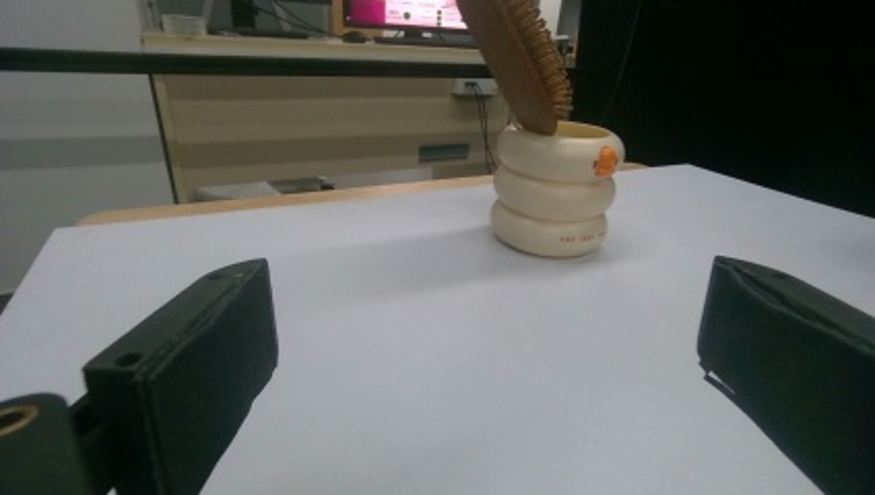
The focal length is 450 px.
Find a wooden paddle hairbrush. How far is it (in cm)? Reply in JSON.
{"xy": [506, 23], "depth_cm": 29.1}
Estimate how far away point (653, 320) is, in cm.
29.5
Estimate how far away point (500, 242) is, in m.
0.396
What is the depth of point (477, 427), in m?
0.204
